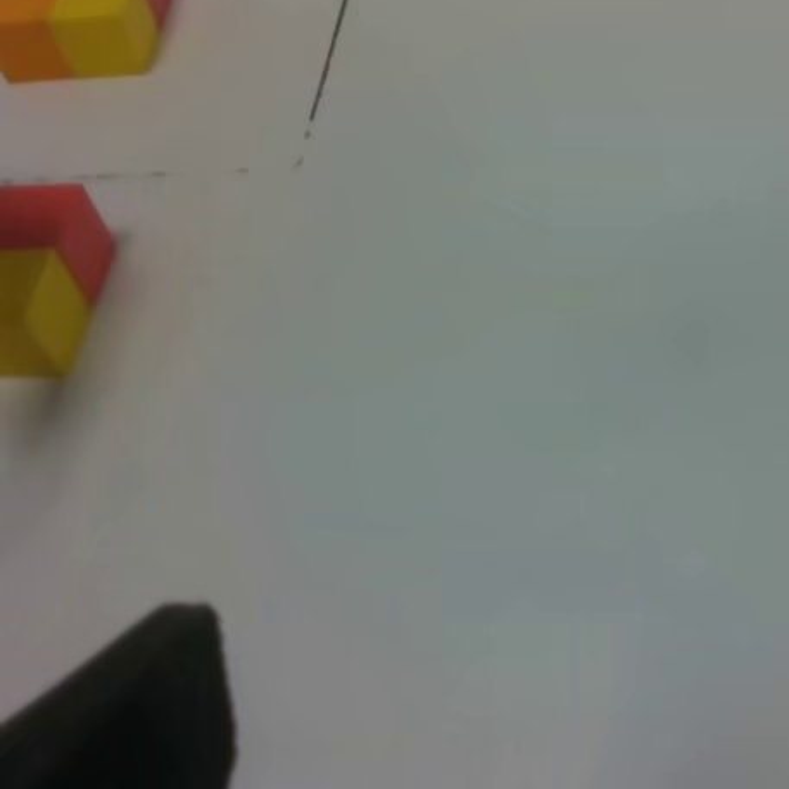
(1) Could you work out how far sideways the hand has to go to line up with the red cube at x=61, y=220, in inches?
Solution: 8.3 in to the left
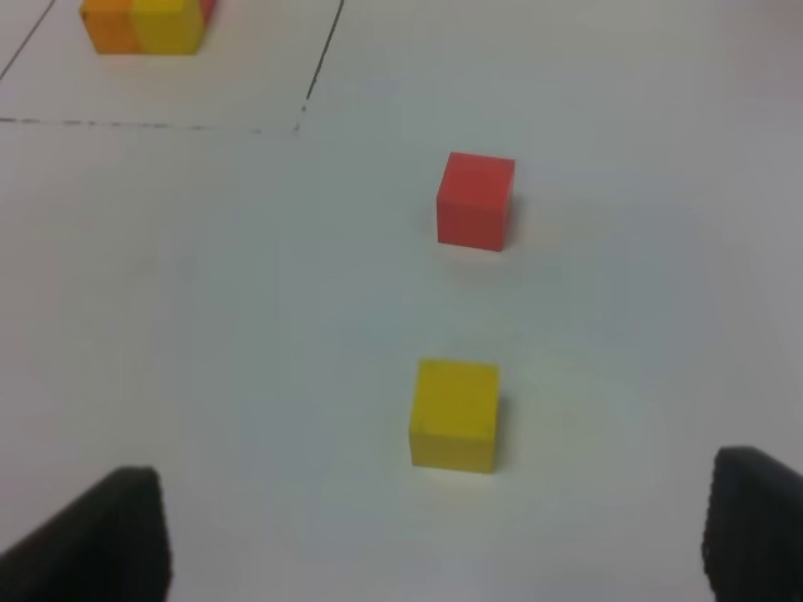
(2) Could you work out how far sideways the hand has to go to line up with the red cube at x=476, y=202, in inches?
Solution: 1.6 in to the right
